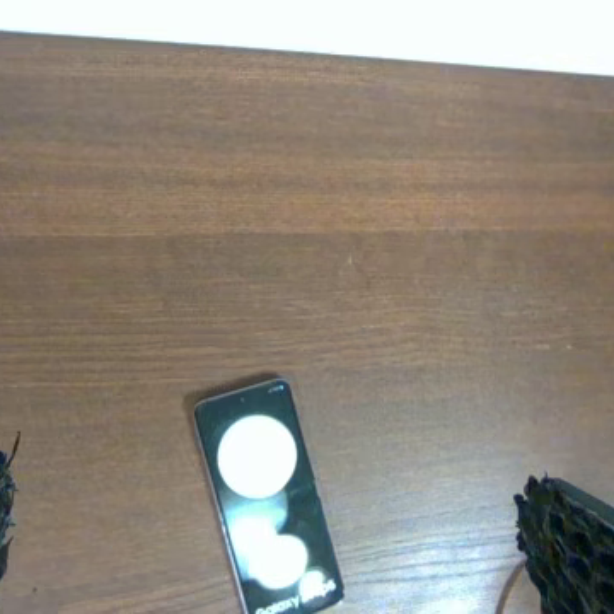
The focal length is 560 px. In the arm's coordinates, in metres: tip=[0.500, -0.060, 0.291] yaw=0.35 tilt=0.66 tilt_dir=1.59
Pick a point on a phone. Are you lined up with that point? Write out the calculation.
Phone: pixel (282, 553)
Going straight down, the gripper lands at: (169, 422)
Offset right in the image ≈ 0.080 m
Offset up in the image ≈ -0.090 m
Image right, in the arm's axes = (cos(yaw), sin(yaw)) = (cos(0.35), sin(0.35)) = (0.939, 0.343)
Image up, in the arm's axes = (-sin(yaw), cos(yaw)) = (-0.343, 0.939)
Move = offset right × image right + offset up × image up = 0.080 × (0.939, 0.343) + (-0.090) × (-0.343, 0.939) = (0.106, -0.057) m
New position = tip + move = (0.500, -0.060) + (0.106, -0.057) = (0.606, -0.117) m
Length of the move = √(0.106² + (-0.057)²) = 0.120 m
Lined up (within 0.02 m)? 0.120 ≥ 0.02, so no
